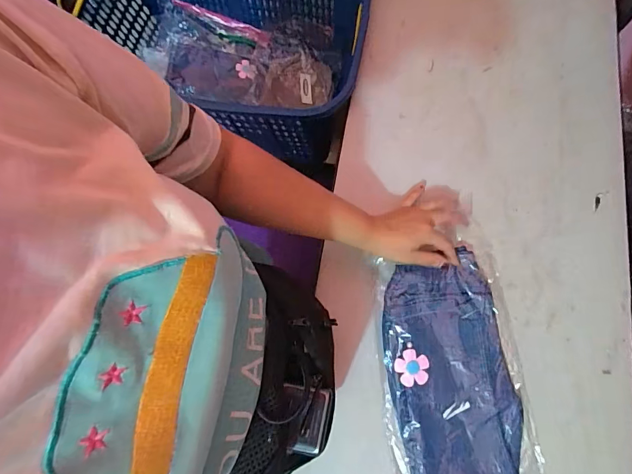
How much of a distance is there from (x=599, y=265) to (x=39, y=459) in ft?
2.033

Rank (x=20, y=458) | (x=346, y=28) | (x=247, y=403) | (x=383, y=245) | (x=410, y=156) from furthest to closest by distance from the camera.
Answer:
(x=346, y=28), (x=410, y=156), (x=383, y=245), (x=247, y=403), (x=20, y=458)

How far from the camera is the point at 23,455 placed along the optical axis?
0.575 ft

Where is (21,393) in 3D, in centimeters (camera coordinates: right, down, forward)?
(-11.5, 6.2, 16.4)

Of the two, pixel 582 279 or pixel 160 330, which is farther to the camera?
pixel 582 279

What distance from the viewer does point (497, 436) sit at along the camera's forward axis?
47.3 cm

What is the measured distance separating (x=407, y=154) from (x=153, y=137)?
0.414m

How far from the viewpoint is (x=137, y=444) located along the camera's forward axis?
0.202m

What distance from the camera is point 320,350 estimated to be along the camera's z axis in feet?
1.235

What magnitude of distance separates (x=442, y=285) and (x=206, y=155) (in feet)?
1.157

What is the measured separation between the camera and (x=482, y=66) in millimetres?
614

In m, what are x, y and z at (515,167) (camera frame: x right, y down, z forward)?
(0.318, -0.110, 0.571)

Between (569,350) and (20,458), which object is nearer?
(20,458)

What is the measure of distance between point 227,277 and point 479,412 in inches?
16.15

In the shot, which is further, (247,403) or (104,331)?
(247,403)

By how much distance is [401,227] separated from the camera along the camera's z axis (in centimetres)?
48.2

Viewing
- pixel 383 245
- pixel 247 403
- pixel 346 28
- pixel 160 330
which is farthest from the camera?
pixel 346 28

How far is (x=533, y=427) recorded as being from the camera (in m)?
0.480

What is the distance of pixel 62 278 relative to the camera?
185 millimetres

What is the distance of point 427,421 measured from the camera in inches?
19.13

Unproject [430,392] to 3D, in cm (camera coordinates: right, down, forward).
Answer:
(15.2, 20.3, 49.4)

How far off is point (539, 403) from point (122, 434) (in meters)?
0.506

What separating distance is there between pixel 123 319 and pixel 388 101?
0.534 metres
